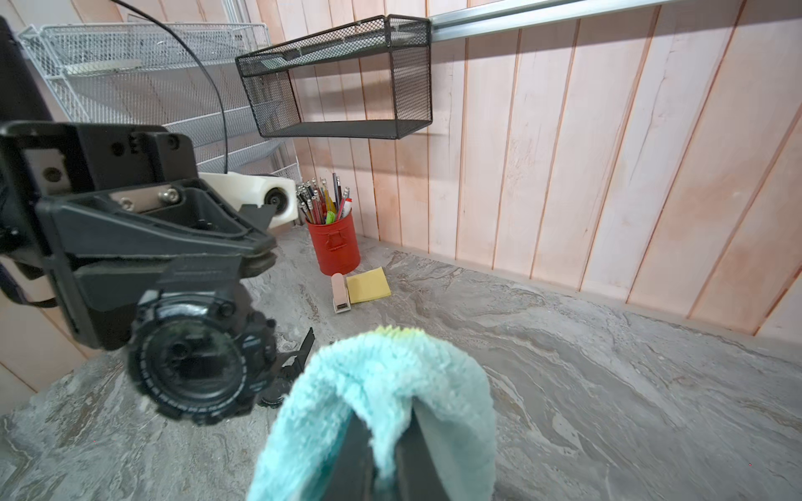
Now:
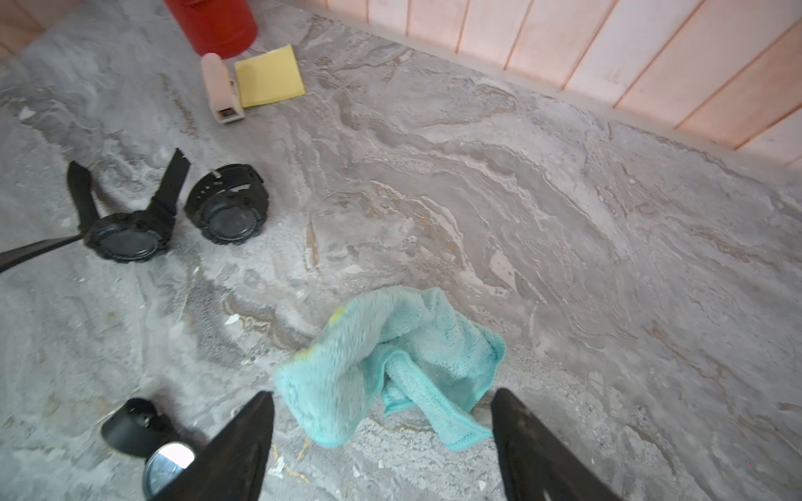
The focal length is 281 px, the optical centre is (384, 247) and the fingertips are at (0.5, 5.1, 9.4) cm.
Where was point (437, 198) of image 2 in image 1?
[495, 367]
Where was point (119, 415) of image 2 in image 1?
out of view
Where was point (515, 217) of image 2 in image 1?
[565, 384]
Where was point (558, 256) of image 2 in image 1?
[615, 421]
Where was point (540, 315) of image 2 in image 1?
[614, 478]
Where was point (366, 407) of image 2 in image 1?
out of view
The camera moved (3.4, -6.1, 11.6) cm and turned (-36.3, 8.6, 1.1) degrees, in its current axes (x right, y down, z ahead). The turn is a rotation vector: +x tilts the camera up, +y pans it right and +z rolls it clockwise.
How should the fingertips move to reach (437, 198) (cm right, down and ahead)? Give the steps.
Match in image 1: (495, 367)
Lens distortion: small, but non-square pixels can throw off triangulation
Depth by eye ≈ 29.4 cm
Right of the camera ≈ 5.5 cm
Down from the camera ≈ -4.8 cm
From the fingertips = (right, down, depth) − fingertips = (5.5, -4.8, 29.4) − (0.5, 5.1, 9.4) = (5.0, -9.9, 20.0) cm
Between the fingers? no
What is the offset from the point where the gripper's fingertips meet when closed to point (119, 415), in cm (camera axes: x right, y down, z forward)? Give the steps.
Match in image 1: out of view, so can't triangulate
Depth by eye ≈ 20.9 cm
Right of the camera ≈ -19.8 cm
Down from the camera ≈ 11.7 cm
From the fingertips = (right, down, depth) − fingertips = (-19.8, 11.7, 20.9) − (0.5, 5.1, 9.4) = (-20.3, 6.6, 11.5) cm
Between the fingers? no
